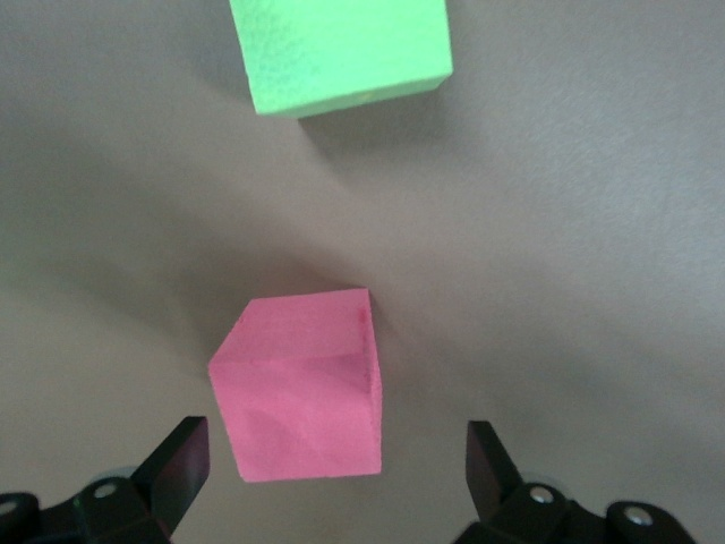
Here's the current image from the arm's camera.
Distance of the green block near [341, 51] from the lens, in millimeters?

Roughly 123 mm.

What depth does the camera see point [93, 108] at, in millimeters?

Roughly 187 mm.

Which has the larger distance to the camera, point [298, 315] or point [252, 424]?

Point [298, 315].

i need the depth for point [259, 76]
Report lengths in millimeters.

Roughly 126 mm.

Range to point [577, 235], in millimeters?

Roughly 201 mm.

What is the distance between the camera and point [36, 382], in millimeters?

Roughly 240 mm.

